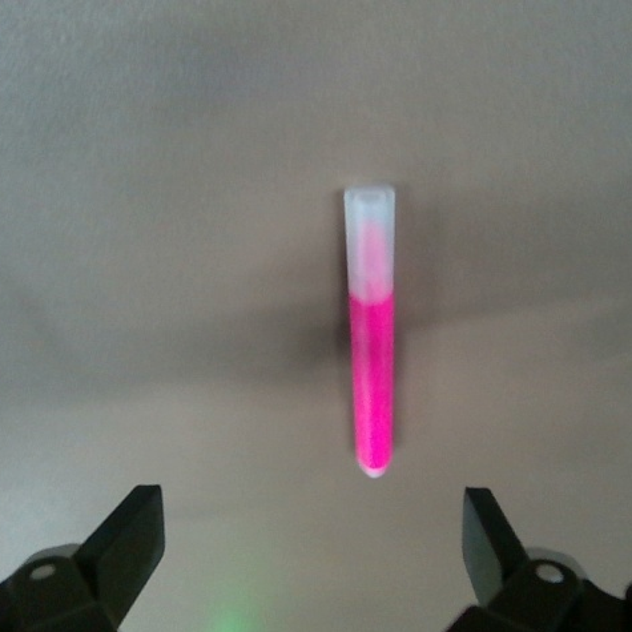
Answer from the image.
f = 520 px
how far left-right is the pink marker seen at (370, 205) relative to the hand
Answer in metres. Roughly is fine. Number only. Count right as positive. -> 0.02
